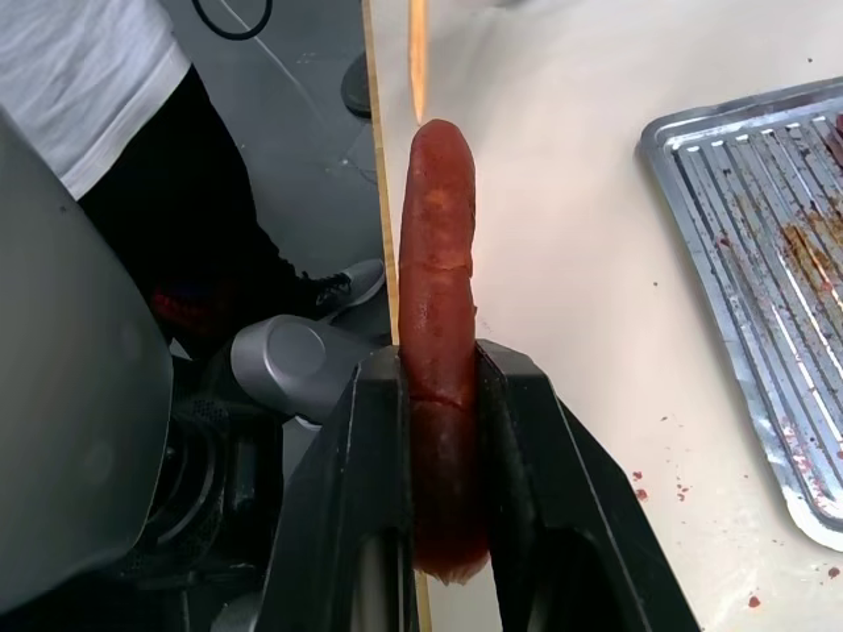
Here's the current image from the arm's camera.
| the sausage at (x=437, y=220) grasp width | 0.012 m. |
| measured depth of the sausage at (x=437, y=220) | 0.098 m. |
